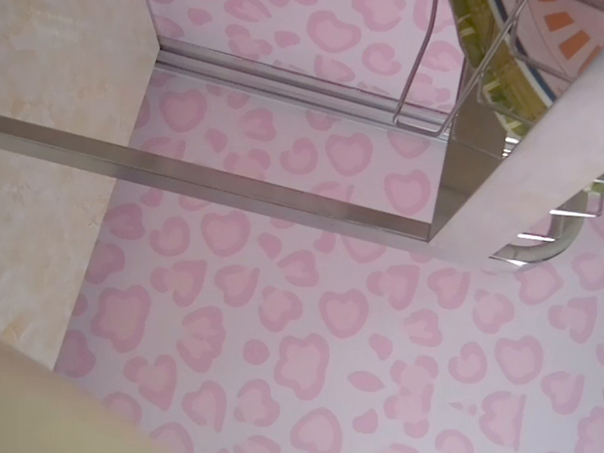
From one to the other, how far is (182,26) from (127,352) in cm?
44.3

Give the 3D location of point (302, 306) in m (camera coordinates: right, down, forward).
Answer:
(-0.001, 0.113, 0.727)

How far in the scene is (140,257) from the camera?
0.730 metres

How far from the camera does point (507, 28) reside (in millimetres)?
202

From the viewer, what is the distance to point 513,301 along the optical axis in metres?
0.750

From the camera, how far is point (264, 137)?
0.801 metres

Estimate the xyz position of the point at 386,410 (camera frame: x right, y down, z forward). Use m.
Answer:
(0.119, 0.247, 0.691)

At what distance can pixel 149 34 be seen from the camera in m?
0.713

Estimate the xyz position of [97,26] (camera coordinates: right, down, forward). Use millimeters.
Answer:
(-220, -196, 568)

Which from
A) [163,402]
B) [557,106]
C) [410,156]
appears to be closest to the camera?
[557,106]

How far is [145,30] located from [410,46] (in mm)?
348

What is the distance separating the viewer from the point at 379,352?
28.15 inches

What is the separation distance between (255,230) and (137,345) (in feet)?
0.755

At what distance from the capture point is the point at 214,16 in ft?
2.390

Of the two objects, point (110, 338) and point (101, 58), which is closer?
point (101, 58)

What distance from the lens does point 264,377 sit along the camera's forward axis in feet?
2.272

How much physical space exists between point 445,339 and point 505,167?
0.593m

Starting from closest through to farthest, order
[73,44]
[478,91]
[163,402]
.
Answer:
[478,91] < [73,44] < [163,402]

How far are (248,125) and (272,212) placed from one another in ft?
1.827

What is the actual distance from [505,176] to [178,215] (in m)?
0.626

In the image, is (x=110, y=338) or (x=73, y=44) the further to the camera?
(x=110, y=338)

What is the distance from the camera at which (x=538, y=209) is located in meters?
0.198

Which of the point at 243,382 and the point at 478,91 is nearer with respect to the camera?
the point at 478,91
